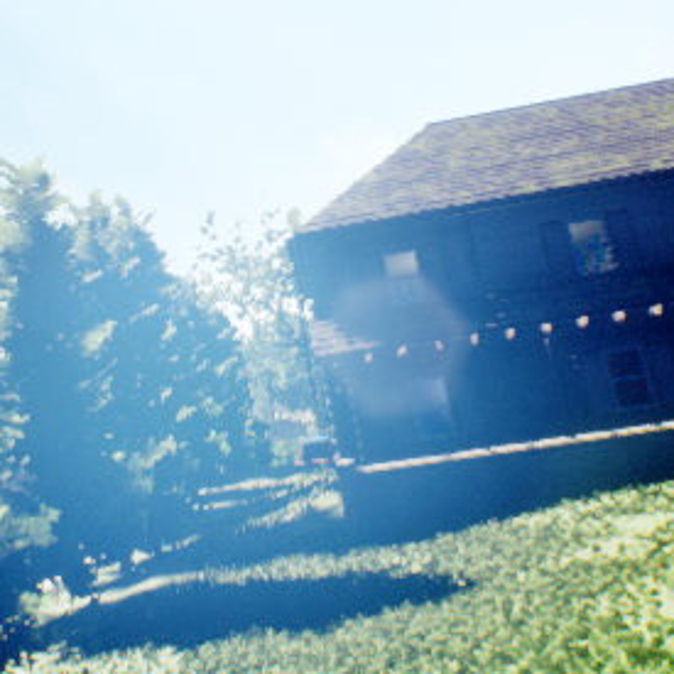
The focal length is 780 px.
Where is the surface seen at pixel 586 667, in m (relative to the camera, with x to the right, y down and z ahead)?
(1.93, 2.59, 7.32)

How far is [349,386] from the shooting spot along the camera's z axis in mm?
21792

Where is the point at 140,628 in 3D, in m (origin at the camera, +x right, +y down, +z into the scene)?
(-3.65, 5.15, 14.85)

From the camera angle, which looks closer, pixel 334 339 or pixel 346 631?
pixel 346 631

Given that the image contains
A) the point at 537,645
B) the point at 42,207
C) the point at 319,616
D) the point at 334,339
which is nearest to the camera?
the point at 537,645

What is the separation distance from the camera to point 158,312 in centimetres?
2832

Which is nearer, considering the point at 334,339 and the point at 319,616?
the point at 319,616

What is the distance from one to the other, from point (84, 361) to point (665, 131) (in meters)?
18.1

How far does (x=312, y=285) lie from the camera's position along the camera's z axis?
22.2m

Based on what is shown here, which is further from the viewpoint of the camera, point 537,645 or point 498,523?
point 498,523

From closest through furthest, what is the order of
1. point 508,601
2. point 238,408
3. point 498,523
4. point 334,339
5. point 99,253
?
point 508,601 → point 498,523 → point 334,339 → point 99,253 → point 238,408

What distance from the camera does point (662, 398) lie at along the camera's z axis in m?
21.9

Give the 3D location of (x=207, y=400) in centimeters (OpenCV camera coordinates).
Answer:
(-595, 267, 3533)

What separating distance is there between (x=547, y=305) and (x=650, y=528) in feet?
31.1

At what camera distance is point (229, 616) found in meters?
13.9

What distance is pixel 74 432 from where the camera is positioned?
17.5 m

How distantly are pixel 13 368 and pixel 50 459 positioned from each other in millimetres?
2188

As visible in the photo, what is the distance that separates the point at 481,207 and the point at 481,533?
32.5ft

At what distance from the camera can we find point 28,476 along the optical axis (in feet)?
60.2

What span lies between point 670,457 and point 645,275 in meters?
6.63

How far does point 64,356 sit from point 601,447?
11906 mm

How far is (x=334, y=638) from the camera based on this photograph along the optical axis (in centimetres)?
1060

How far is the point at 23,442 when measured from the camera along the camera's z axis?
1754 centimetres
